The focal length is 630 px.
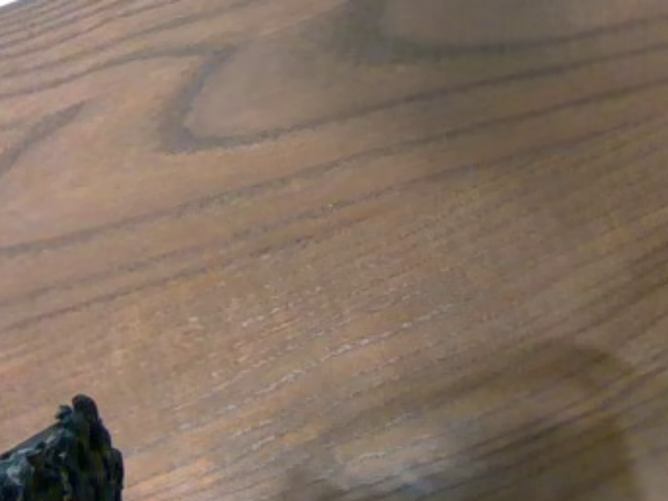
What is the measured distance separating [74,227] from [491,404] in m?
0.200

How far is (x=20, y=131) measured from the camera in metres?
0.315

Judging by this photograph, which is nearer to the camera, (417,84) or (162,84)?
(417,84)

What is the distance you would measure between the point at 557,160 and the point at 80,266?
0.706 ft

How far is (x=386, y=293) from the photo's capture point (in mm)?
264

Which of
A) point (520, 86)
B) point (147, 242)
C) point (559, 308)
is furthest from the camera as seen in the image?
point (147, 242)

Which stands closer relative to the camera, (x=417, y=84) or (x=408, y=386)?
(x=408, y=386)

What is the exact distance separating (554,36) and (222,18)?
0.155 meters

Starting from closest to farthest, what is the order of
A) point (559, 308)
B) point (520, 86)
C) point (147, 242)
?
1. point (559, 308)
2. point (520, 86)
3. point (147, 242)

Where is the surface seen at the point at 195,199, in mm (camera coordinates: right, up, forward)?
(-61, 23, 291)

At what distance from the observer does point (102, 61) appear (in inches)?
12.29

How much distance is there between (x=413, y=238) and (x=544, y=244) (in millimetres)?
54

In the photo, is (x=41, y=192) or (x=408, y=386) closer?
(x=408, y=386)

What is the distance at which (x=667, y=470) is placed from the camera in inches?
9.04

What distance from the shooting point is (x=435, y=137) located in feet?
0.894

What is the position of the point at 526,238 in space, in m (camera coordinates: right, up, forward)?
(0.080, 0.005, 0.255)

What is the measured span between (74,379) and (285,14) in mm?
188

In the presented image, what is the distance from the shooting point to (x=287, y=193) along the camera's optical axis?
0.925 feet

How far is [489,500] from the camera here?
24.3cm

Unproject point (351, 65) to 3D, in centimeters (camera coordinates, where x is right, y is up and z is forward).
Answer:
(0.8, 8.5, 28.6)

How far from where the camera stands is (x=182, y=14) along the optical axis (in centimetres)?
30.8

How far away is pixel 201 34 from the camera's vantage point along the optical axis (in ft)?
0.997

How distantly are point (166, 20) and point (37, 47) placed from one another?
6.5 centimetres
